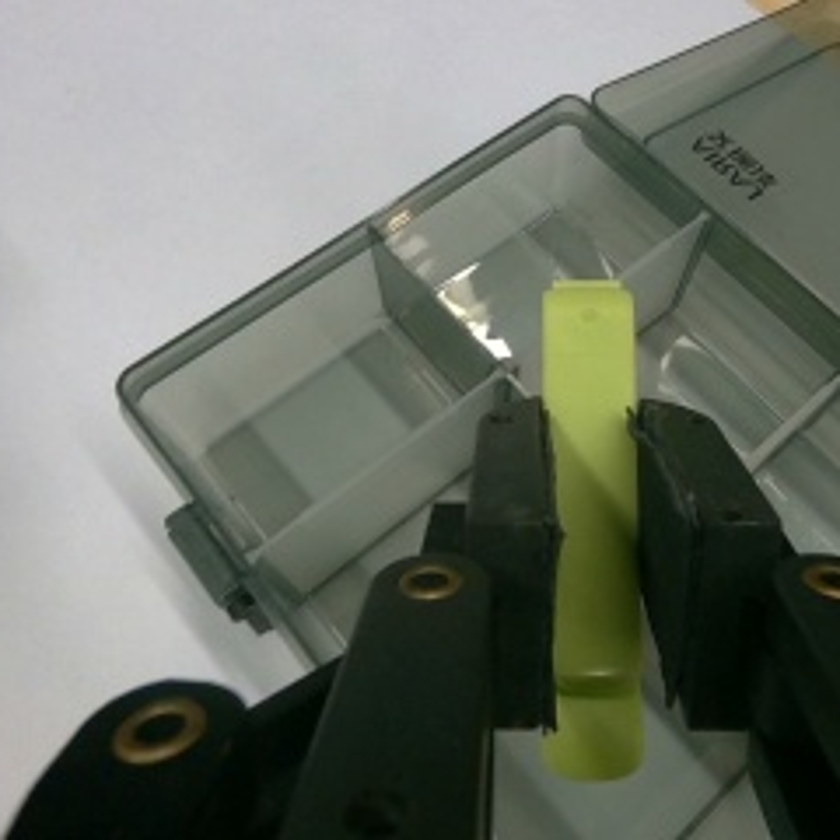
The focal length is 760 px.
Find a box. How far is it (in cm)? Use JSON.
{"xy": [313, 421], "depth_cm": 19.7}
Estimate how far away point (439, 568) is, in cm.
7.2
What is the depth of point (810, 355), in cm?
21.2
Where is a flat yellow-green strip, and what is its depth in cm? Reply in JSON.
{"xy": [593, 376], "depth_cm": 10.7}
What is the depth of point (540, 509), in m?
0.078
